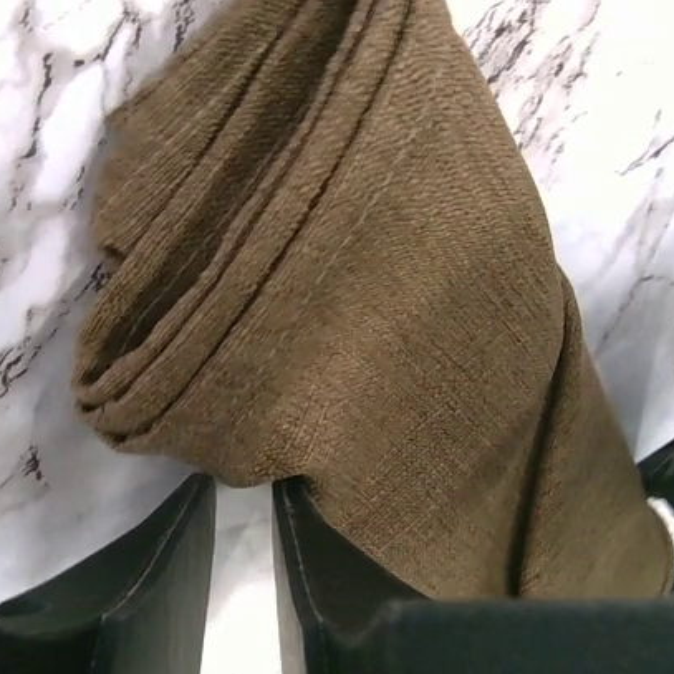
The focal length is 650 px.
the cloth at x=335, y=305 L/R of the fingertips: right
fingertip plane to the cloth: 13 mm
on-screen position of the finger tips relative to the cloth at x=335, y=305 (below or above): below
